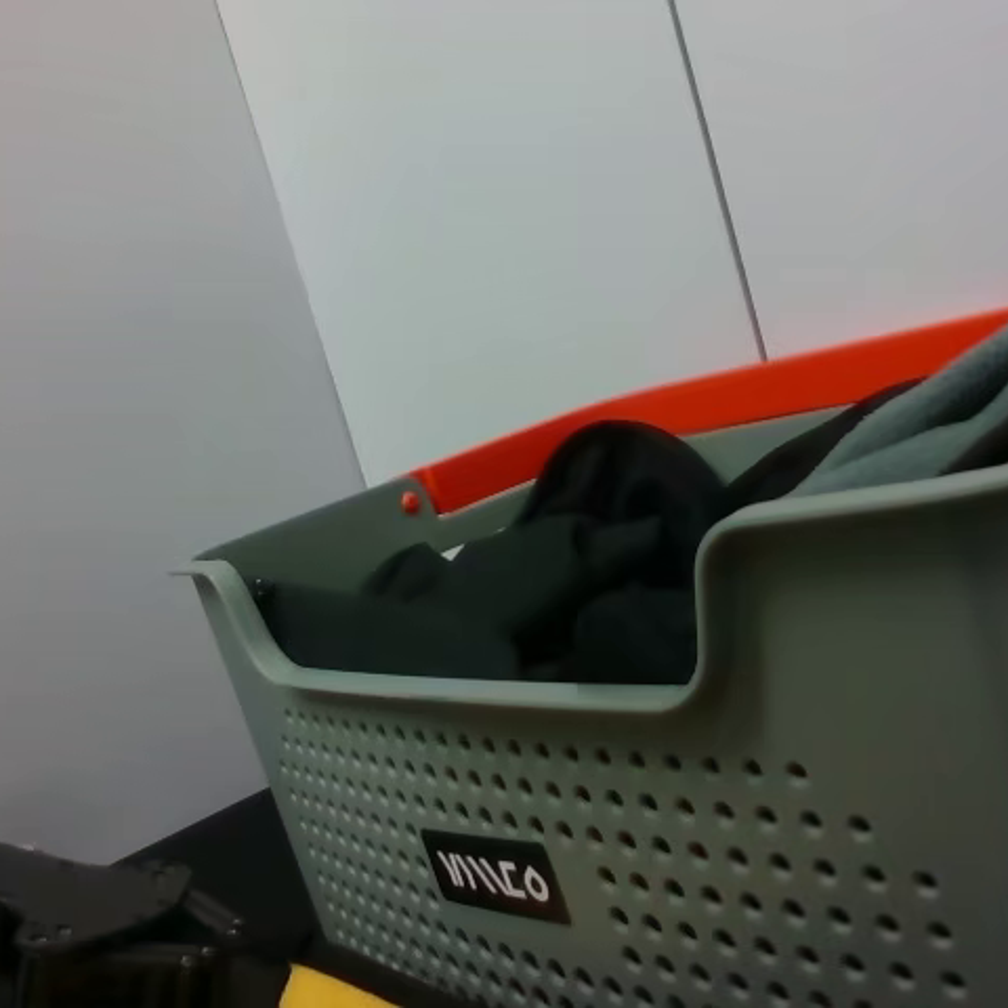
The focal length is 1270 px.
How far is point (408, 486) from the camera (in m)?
0.551
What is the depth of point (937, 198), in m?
0.478
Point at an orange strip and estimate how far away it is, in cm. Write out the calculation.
Pixel: (836, 376)
Opposite edges: (718, 374), (731, 425)
Size in the image = sqrt((731 - 718)^2 + (425 - 374)^2) = 53 px
Physical size: about 2.3 cm
Distance = focal length * physical size / size in the image = 1270 * 2.3 / 53 = 55.1 cm
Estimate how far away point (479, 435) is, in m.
0.713
